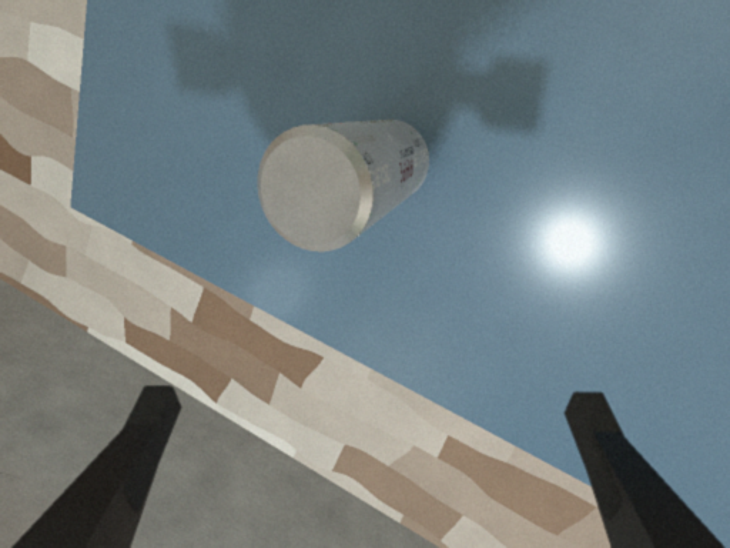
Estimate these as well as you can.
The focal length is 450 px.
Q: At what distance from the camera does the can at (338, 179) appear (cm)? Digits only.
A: 18.0
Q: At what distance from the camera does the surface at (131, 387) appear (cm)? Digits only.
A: 68.7
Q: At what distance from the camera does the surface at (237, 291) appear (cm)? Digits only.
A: 38.3
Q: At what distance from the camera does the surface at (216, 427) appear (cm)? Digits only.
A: 68.5
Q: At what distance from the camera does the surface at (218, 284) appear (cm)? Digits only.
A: 38.6
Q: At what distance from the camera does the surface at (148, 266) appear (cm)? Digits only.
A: 40.6
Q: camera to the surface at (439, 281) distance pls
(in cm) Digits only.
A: 32.3
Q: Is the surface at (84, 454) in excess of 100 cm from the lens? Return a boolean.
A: False
